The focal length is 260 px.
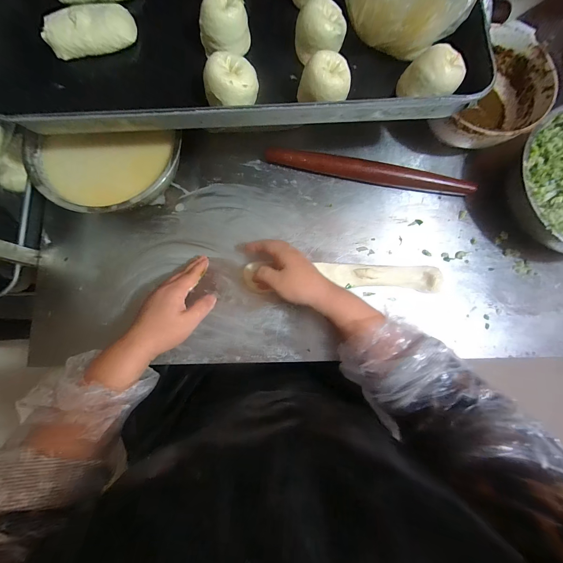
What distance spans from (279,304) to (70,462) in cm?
29.2

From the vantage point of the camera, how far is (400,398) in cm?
28.1

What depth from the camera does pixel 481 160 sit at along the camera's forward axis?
455 millimetres

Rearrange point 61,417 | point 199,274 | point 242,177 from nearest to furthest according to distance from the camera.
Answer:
point 61,417
point 199,274
point 242,177

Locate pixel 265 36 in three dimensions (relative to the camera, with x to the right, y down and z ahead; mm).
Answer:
(-34, -527, 570)

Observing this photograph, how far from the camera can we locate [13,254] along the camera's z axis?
398mm

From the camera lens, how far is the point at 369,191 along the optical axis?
0.45 metres

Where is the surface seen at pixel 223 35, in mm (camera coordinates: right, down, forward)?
(-73, -305, 329)

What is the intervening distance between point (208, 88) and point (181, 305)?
0.881ft

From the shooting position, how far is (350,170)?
0.45 m

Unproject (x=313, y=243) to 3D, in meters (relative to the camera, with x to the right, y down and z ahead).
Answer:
(0.051, -0.061, 0.431)

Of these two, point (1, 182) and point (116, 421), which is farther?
point (1, 182)

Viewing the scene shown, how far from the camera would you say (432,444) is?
0.793 ft

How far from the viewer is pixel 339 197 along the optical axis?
0.45 meters

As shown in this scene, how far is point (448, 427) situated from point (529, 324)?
11.90 inches

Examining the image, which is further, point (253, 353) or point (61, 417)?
point (253, 353)

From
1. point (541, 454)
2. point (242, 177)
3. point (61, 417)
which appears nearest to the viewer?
point (541, 454)

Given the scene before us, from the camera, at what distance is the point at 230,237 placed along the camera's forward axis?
0.44 m

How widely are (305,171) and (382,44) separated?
187 mm

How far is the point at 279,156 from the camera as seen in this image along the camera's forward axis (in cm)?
43.9

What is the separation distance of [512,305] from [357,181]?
12.62 inches

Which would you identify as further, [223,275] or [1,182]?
[1,182]

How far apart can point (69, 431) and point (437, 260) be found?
1.710ft
